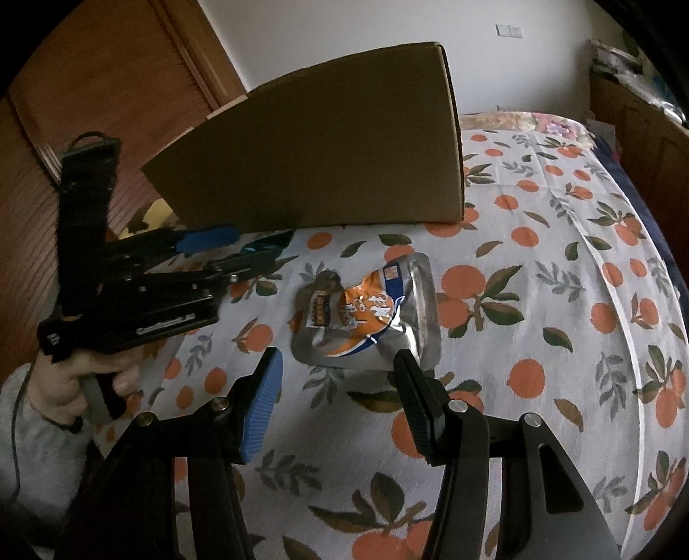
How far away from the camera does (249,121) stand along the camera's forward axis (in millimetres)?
148

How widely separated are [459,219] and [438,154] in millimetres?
55

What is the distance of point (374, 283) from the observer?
0.15 metres

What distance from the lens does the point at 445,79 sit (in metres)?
0.10

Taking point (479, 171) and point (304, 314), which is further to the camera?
point (479, 171)

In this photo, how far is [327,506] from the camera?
9.3cm

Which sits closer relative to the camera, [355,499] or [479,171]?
[355,499]

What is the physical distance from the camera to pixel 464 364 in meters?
0.12

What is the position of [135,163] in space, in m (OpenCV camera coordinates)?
(-0.667, -0.403, 0.615)

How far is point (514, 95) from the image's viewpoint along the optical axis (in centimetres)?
112.7

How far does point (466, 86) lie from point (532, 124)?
2.959 feet

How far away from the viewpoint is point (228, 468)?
0.05m

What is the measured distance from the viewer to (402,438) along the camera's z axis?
10.6cm

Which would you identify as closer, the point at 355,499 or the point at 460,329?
the point at 355,499

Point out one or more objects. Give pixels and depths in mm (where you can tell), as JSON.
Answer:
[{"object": "cloth", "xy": [538, 280], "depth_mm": 127}, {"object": "wooden door", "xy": [108, 86]}, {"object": "teal packet", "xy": [267, 248]}, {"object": "cardboard box", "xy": [336, 164], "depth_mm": 165}]

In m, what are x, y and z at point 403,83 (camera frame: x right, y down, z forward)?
(0.035, -0.107, 0.107)

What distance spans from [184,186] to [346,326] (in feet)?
0.71

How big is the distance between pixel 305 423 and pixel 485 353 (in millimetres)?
100
